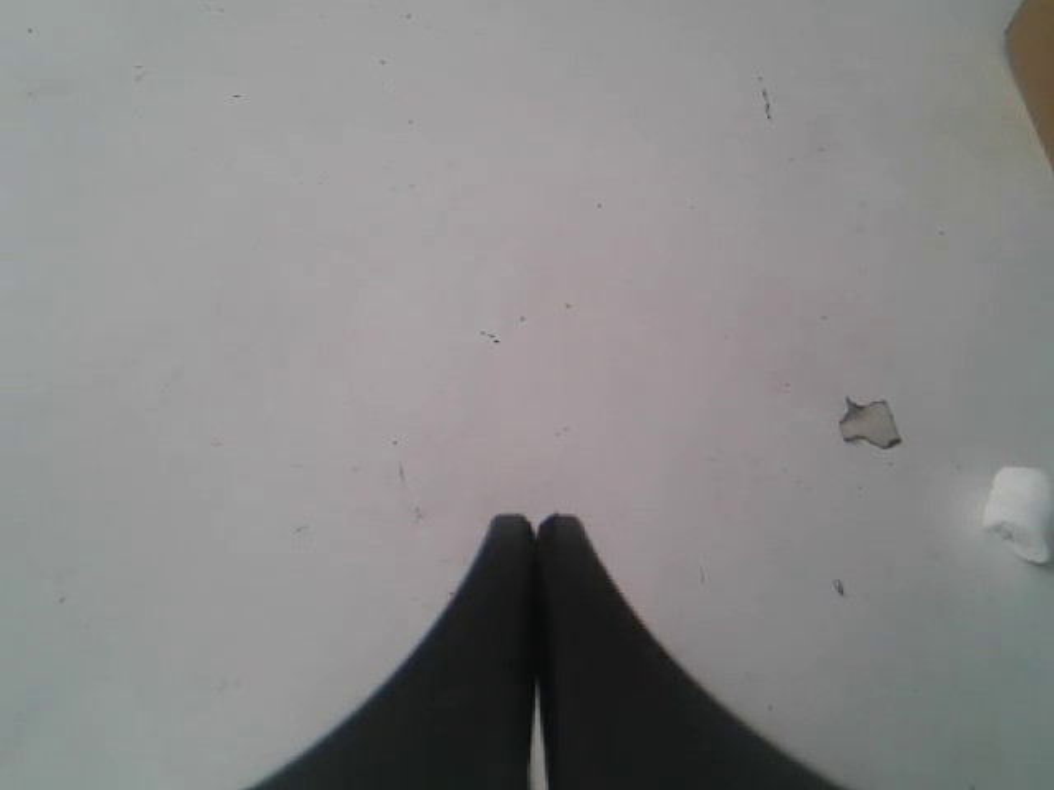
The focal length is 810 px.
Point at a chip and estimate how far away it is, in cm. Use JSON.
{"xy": [872, 422], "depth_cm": 29.5}
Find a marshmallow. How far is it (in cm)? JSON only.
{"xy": [1021, 512], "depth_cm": 25.2}
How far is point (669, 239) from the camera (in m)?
0.354
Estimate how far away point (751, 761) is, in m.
0.063
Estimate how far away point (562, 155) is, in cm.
39.2
